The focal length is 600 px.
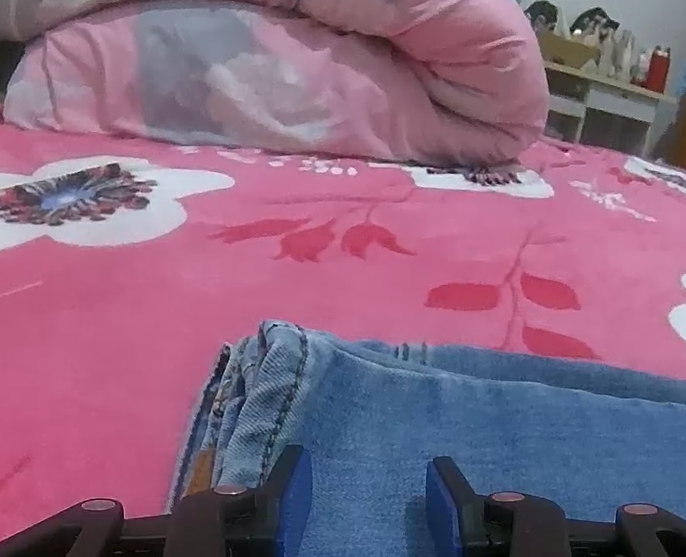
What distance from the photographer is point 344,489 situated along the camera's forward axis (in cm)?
14.7

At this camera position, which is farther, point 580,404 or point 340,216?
point 340,216

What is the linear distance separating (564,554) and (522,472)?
9.0 centimetres

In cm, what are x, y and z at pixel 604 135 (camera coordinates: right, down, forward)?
(96.8, -55.0, 206.6)

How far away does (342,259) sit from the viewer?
399mm

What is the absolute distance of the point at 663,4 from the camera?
6.649 ft

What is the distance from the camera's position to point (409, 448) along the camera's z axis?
0.163 metres

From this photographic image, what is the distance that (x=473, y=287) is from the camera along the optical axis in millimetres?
388

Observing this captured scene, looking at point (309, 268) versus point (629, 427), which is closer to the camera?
point (629, 427)

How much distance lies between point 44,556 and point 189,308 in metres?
0.231

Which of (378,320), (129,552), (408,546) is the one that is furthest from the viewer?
(378,320)

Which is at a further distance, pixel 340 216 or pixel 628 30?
pixel 628 30

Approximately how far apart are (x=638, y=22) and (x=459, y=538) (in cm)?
254.1

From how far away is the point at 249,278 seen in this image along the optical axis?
1.153 ft

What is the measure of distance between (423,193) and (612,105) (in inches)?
69.00

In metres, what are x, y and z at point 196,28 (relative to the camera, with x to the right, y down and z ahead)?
(-0.162, -0.279, 0.617)

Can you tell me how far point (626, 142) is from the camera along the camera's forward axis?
205.5 centimetres

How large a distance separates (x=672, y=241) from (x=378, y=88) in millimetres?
362

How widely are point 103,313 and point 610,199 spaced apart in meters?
0.639

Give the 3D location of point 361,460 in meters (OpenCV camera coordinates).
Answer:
(0.005, 0.048, 0.156)

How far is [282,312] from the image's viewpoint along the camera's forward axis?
31.8 cm

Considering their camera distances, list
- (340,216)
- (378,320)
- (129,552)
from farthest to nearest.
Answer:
(340,216), (378,320), (129,552)

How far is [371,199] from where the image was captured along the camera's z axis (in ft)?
1.738
